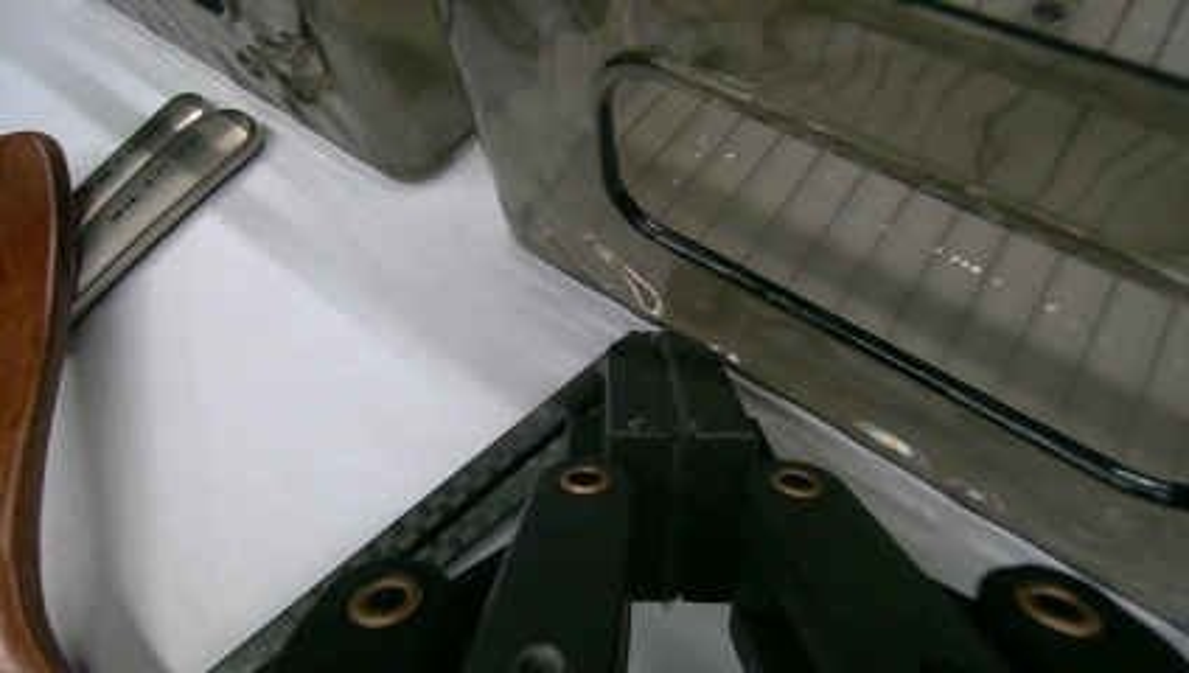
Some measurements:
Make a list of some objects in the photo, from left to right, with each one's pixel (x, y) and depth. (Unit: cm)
silver metal utensil: [183, 107], 15.6 cm
silver metal utensil: [208, 150], 14.6 cm
clear gray plastic container: [377, 79], 11.9 cm
black carbon fiber strip: [497, 480], 10.7 cm
clear gray plastic container: [954, 236], 12.3 cm

